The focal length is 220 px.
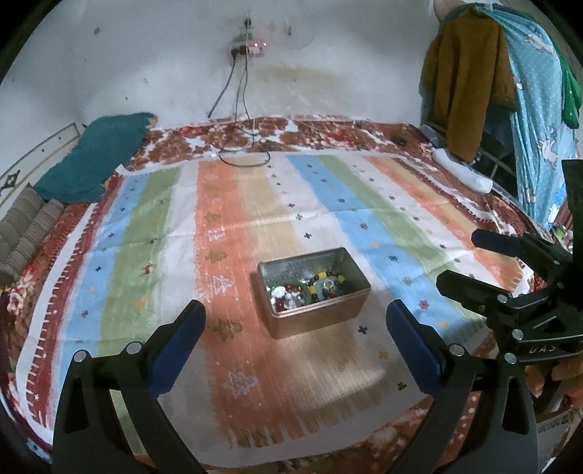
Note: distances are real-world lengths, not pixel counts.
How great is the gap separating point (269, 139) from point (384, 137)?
64.6 centimetres

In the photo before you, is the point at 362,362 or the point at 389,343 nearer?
the point at 362,362

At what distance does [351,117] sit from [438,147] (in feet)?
1.84

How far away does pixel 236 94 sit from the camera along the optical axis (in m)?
0.90

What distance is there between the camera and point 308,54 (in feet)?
2.73

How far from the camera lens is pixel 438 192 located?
72.9 cm

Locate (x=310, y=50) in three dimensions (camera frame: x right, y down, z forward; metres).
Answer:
(0.075, -0.948, 0.821)

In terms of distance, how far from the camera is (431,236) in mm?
507

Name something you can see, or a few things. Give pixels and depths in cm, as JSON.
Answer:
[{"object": "striped cloth", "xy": [233, 226], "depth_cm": 46.4}, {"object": "metal tin", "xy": [314, 292], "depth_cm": 34.2}]

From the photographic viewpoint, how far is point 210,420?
0.595 feet

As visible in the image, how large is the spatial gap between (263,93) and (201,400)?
117.4cm

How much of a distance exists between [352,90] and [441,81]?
568 mm

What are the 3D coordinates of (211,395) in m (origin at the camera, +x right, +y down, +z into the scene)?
(-0.099, 0.185, 0.207)

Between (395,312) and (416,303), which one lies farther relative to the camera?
(416,303)

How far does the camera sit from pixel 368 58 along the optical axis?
2.924ft

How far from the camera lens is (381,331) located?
0.30 m

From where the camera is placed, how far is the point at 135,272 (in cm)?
33.6

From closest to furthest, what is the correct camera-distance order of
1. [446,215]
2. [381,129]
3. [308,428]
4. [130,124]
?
[308,428] → [446,215] → [130,124] → [381,129]
